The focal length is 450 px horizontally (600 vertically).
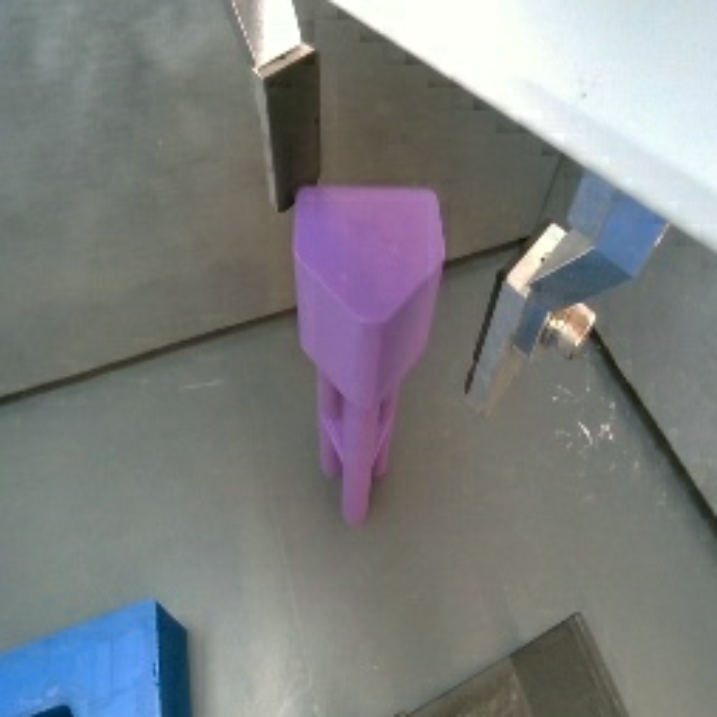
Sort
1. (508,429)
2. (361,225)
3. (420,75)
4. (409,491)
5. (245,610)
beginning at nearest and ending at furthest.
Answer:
(361,225) < (245,610) < (409,491) < (508,429) < (420,75)

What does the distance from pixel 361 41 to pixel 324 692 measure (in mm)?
307

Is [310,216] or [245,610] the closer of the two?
[310,216]

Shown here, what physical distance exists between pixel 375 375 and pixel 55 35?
0.26 m

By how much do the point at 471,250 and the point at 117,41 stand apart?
27.3 centimetres

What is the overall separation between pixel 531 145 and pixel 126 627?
0.36 meters

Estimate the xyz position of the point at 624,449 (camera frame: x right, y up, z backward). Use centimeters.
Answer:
(17.8, -4.6, -29.7)

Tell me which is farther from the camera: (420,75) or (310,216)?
(420,75)

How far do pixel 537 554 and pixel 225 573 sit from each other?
0.595ft

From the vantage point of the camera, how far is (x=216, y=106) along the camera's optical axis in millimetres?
291

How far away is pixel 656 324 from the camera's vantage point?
306 mm

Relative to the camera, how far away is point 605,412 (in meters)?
0.31

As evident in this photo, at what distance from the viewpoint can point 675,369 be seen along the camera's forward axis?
294mm

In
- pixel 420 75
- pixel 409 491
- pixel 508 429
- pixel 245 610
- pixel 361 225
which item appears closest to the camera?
pixel 361 225

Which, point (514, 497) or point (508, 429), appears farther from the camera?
point (508, 429)

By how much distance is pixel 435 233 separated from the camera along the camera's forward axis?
15.8cm

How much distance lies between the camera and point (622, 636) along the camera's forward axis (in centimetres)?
24.4

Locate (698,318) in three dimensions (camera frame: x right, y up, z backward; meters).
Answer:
(0.221, 0.019, -0.290)

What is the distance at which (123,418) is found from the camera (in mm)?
287

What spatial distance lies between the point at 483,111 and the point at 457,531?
0.23 m

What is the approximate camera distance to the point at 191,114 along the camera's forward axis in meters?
0.29

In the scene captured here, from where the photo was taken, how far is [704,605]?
254mm

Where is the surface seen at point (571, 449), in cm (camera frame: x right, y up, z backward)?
(14.1, -4.5, -29.5)
